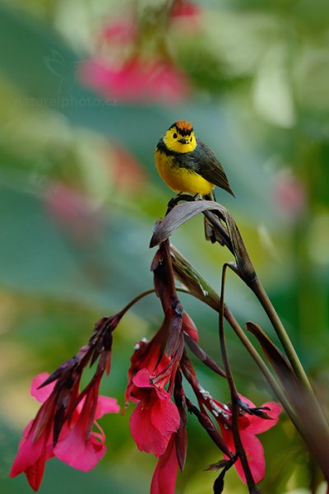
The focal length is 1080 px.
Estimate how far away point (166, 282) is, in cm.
94.5
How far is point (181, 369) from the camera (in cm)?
97.7
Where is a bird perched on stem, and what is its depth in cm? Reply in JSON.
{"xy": [189, 165], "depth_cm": 89.1}
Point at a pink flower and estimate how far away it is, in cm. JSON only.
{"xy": [70, 435], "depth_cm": 110.7}
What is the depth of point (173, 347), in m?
0.931
